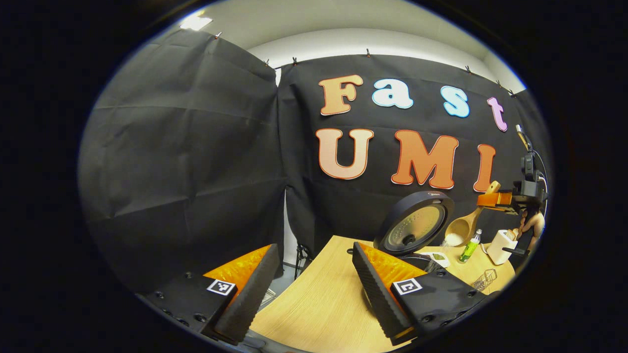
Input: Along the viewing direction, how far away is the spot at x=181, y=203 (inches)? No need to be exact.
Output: 16 inches
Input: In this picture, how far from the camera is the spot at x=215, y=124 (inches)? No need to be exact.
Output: 22 inches
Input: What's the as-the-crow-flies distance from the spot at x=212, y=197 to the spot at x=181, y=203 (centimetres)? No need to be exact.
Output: 15 centimetres
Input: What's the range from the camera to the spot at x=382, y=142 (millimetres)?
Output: 734 millimetres
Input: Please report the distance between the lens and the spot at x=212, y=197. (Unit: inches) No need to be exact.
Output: 21 inches
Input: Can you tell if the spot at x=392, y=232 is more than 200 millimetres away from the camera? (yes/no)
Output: yes
